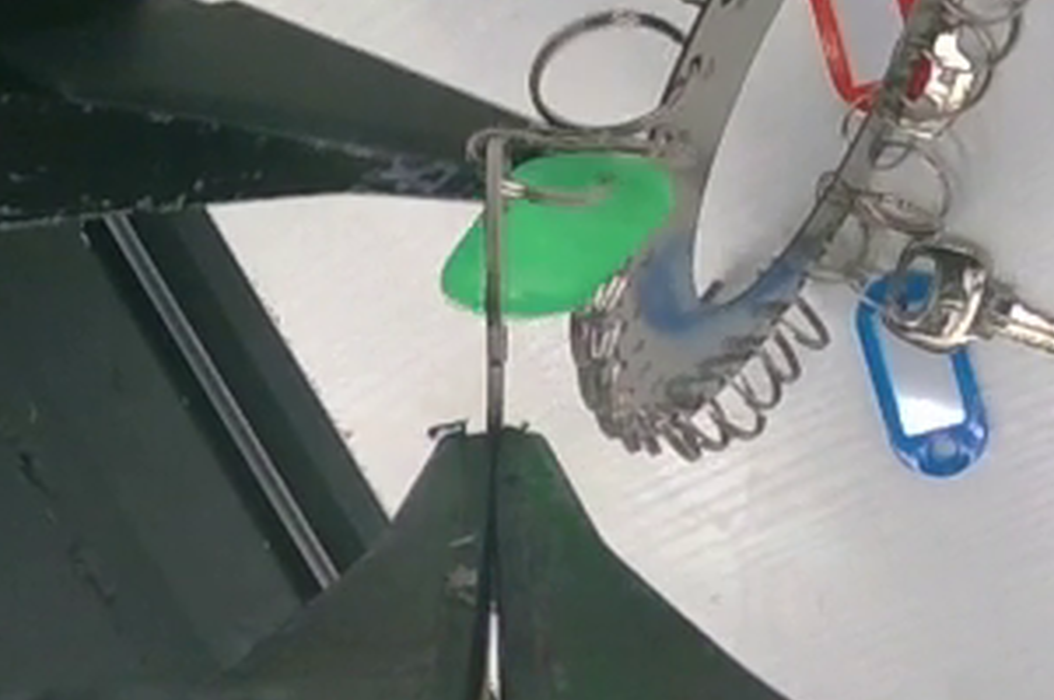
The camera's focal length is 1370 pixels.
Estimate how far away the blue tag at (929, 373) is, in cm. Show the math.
True size ≈ 2.1 cm
Edge pixels: (877, 391), (967, 361)
Size in pixels = √((967 − 877)² + (391 − 361)²) = 95 px
Distance from the camera = focal length × true size ÷ size in pixels = 1370 × 2.1 ÷ 95 = 30.3 cm
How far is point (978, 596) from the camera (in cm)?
32.1
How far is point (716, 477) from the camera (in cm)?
33.8
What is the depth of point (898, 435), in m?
0.318
